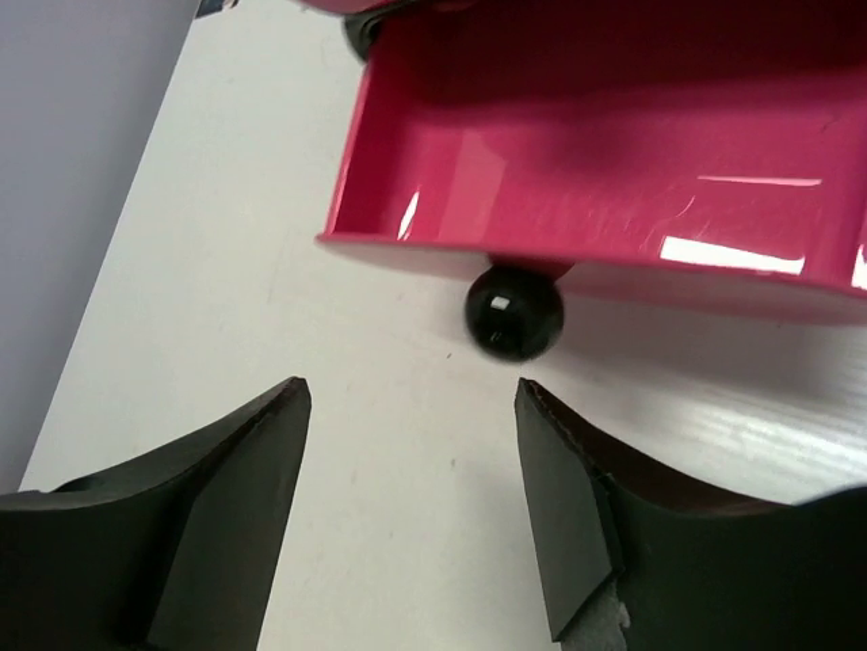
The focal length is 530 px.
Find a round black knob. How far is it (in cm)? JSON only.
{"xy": [512, 311], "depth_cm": 15.1}
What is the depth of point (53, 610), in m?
0.056
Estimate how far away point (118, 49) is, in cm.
63.6
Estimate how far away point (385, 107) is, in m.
0.214
